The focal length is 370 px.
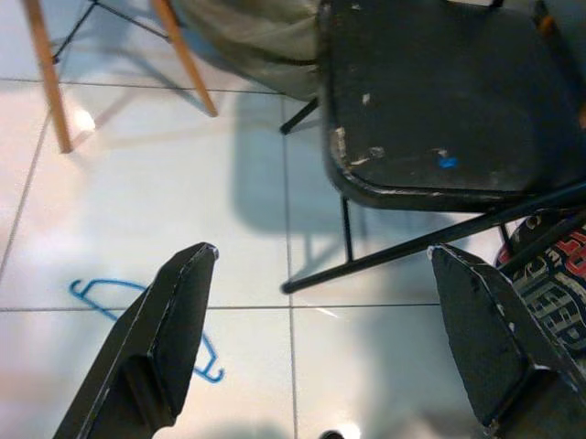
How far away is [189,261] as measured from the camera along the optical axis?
9.5 centimetres

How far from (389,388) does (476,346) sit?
754mm

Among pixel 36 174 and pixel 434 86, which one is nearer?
pixel 434 86

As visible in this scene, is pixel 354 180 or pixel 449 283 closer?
pixel 449 283

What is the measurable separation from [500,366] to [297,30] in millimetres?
827

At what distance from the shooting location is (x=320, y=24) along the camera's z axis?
1.829 ft

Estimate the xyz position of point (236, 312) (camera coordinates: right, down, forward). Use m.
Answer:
(-0.118, 0.192, 0.759)

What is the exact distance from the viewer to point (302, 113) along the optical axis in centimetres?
87.1

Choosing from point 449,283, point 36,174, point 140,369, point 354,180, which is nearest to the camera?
point 140,369

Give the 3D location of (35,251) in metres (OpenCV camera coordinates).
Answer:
(-0.529, 0.065, 0.748)

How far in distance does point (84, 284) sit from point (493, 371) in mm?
809

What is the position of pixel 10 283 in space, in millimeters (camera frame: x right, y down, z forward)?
(-555, 126, 716)

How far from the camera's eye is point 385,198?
45.1cm

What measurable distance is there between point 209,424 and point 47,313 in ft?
1.236

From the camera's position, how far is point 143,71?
3.154 ft

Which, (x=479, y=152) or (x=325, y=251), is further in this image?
(x=325, y=251)

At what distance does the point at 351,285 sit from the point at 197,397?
383 mm

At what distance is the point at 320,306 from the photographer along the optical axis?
2.594ft

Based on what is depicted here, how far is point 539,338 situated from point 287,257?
75.8 cm

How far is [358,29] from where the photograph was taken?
21.28 inches

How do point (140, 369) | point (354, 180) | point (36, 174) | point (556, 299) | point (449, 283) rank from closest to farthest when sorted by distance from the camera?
point (140, 369) → point (449, 283) → point (354, 180) → point (556, 299) → point (36, 174)

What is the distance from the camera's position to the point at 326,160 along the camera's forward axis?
479mm

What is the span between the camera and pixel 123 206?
812 mm
